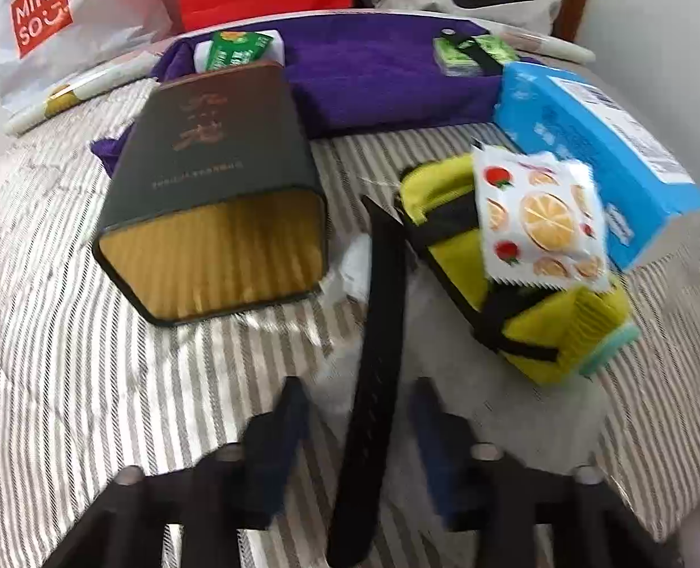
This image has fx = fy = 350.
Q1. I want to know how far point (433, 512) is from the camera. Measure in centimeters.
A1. 10.2

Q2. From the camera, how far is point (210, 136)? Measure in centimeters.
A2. 11.0

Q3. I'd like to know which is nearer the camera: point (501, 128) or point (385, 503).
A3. point (385, 503)

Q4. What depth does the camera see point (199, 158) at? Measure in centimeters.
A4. 10.3

